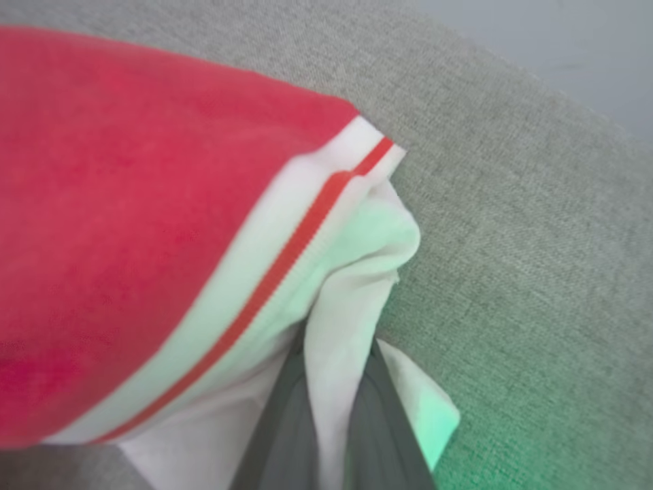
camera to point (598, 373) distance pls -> Point (598, 373) sits about 105 mm away.
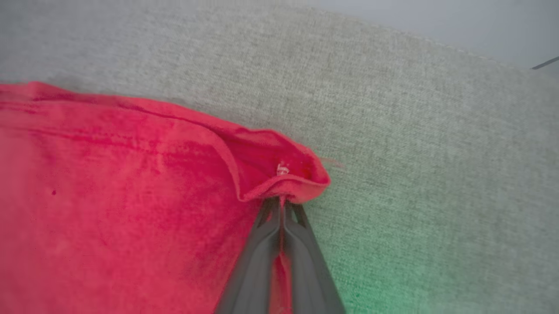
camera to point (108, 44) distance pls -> Point (108, 44) sits about 118 mm away.
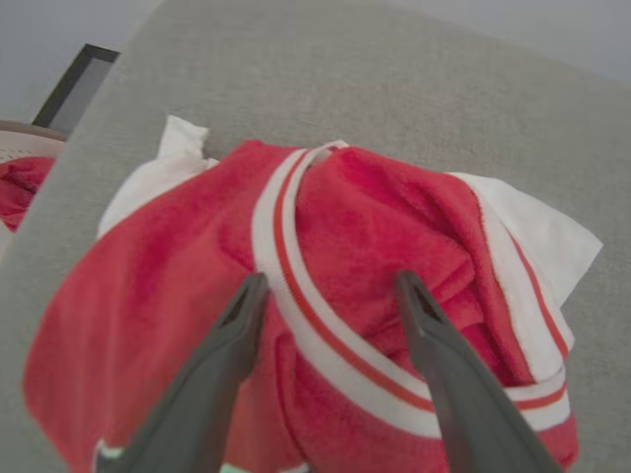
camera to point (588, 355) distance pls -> Point (588, 355) sits about 176 mm away.
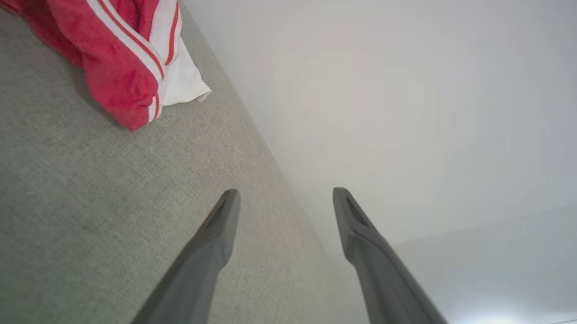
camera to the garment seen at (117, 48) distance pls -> The garment seen at (117, 48) sits about 129 mm away.
